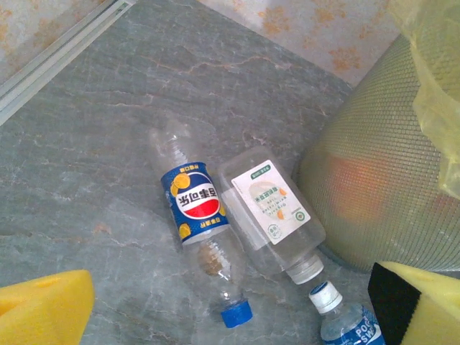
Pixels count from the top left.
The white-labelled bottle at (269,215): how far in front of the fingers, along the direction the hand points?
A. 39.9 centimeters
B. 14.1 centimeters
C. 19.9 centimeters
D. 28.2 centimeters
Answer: C
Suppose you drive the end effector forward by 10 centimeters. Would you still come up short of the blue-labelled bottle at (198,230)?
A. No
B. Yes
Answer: B
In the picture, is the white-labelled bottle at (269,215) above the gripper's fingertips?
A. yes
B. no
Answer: A
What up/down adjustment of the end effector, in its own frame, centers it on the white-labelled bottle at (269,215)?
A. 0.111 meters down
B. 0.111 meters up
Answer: A
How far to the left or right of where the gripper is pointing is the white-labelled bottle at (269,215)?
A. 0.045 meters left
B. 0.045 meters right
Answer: B
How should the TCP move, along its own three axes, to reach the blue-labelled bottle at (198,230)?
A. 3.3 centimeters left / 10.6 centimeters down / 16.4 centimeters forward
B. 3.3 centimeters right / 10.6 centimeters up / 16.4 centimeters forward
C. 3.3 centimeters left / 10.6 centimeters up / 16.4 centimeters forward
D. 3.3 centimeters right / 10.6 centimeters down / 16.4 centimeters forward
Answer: A
